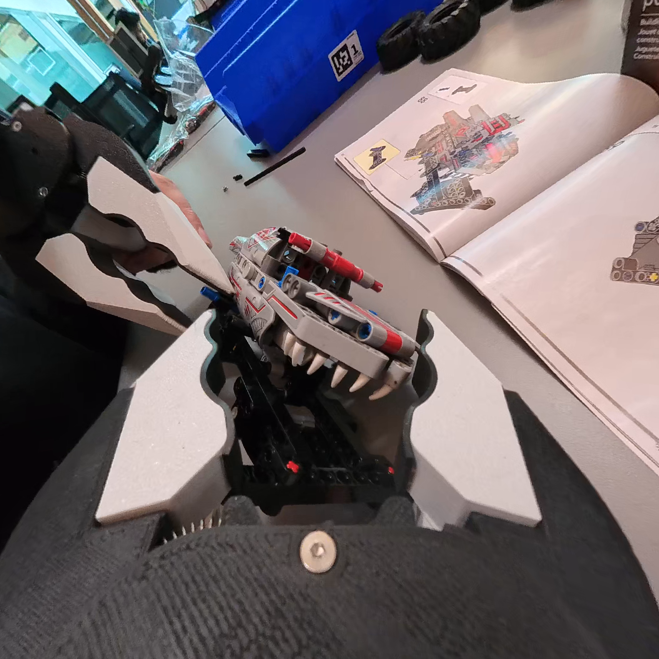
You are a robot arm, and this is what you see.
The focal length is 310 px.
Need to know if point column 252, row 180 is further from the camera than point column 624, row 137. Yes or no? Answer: yes
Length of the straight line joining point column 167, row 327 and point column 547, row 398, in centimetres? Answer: The estimated distance from point column 547, row 398 to point column 167, row 327 is 18.0 centimeters.
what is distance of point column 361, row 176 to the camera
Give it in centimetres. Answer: Point column 361, row 176 sits 27.4 centimeters from the camera.
